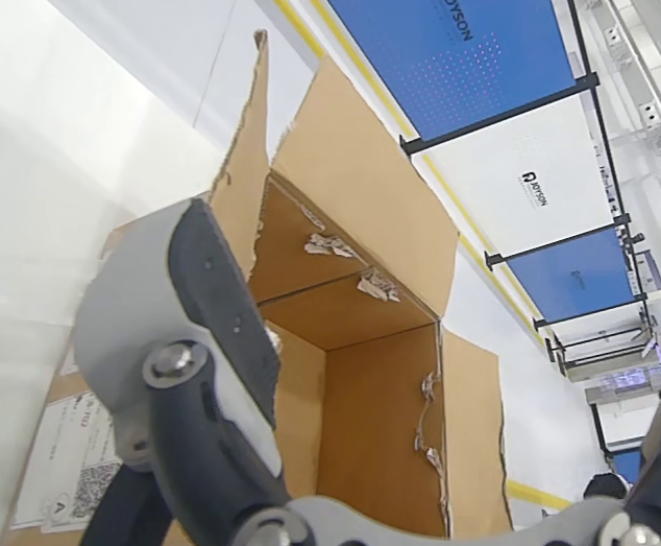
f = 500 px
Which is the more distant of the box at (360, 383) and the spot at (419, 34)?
spot at (419, 34)
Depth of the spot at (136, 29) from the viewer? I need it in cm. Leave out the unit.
142
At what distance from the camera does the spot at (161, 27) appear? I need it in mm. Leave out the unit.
1502
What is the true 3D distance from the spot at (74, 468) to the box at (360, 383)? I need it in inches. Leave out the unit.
13
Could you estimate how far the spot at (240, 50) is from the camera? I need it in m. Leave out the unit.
1.81
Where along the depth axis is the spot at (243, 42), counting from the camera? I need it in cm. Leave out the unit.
183
